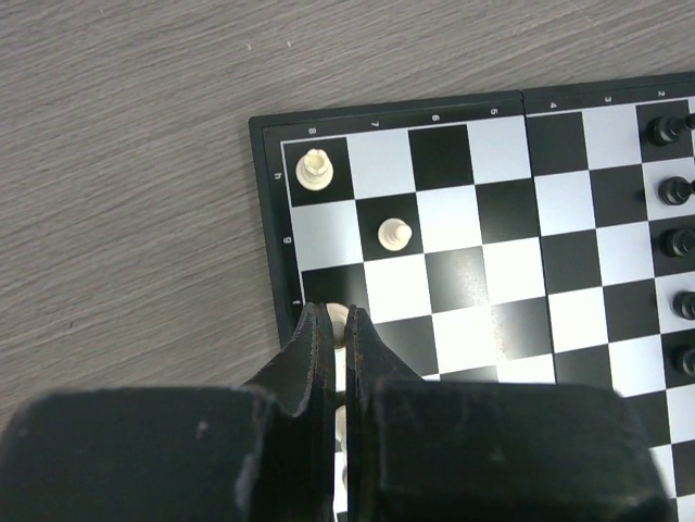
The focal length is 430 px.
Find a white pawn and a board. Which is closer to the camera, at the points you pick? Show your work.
White pawn: pixel (394, 233), depth ≈ 20.2 cm
Board: pixel (532, 276), depth ≈ 22.5 cm
Depths: 20.2 < 22.5
Answer: white pawn
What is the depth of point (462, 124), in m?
0.219
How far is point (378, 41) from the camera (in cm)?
22.9
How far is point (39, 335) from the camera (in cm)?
21.5
